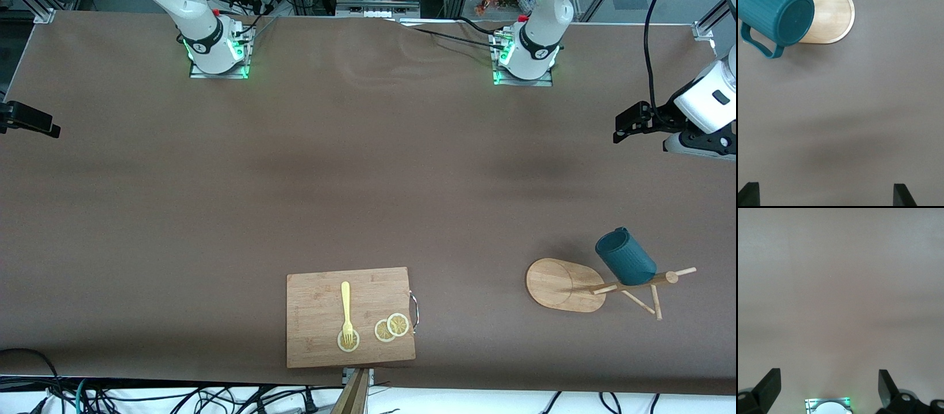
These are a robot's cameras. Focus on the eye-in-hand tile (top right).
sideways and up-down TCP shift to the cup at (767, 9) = Left 7.8 centimeters, up 16.2 centimeters
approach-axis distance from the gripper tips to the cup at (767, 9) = 11.7 centimeters
